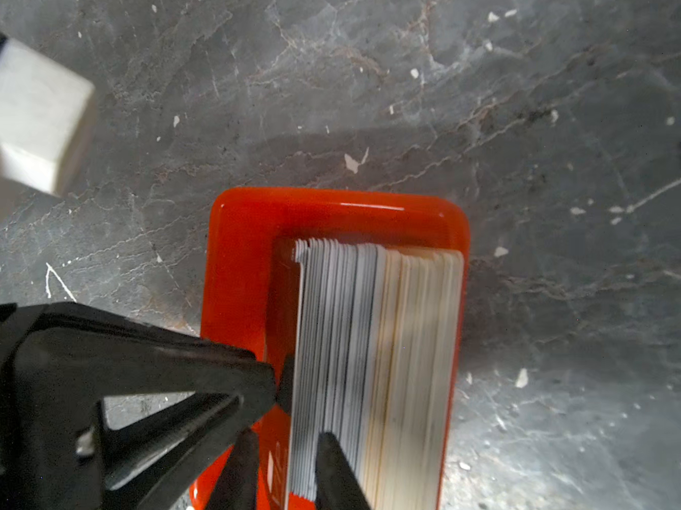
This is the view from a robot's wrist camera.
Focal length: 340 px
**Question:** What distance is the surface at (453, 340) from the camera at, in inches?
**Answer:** Around 4.1 in

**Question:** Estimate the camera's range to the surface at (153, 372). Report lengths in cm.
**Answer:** Around 9.2 cm

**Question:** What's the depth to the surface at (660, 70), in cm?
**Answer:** Around 12.9 cm

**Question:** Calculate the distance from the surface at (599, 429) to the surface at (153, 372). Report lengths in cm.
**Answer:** Around 15.1 cm

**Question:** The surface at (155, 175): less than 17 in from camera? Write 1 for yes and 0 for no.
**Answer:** 1

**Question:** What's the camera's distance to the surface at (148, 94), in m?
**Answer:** Around 0.196 m

